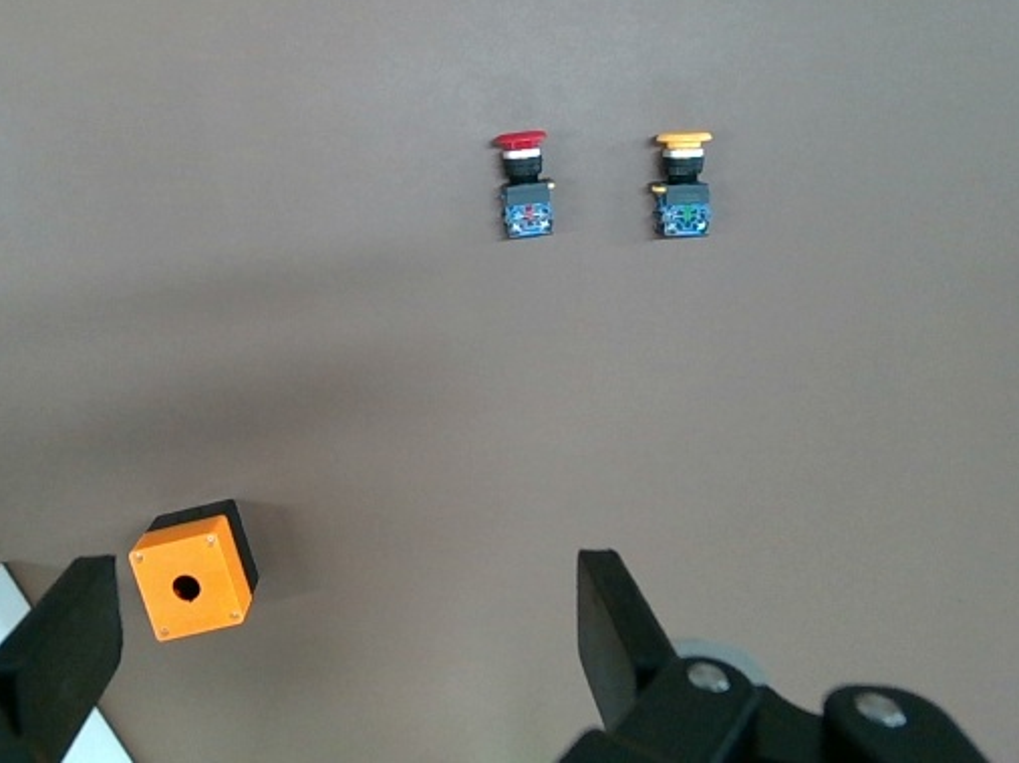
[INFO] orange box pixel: (x=192, y=572)
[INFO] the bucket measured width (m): Not found
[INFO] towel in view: No
